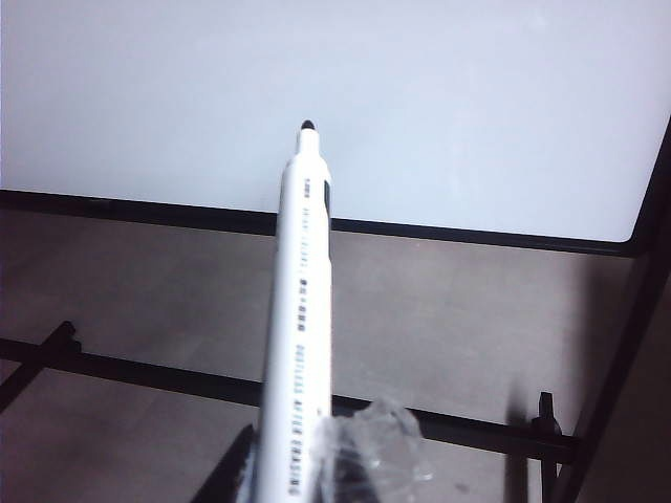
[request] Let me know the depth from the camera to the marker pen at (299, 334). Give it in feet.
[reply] 0.3 feet
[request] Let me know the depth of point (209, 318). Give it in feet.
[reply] 4.6 feet
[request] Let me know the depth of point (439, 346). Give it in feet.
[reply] 4.1 feet
